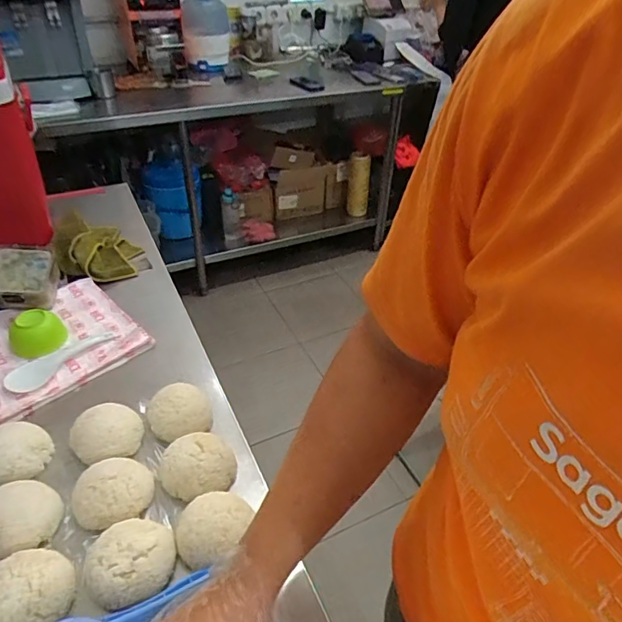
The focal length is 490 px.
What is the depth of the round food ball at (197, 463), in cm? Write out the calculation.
Opposite edges: (157, 467), (237, 467)
Actual size ≈ 10.5 cm
Size in pixels = 237 − 157 = 80 px
Depth = focal length × actual size ÷ size in pixels = 490 × 10.5 ÷ 80 = 64.3 cm
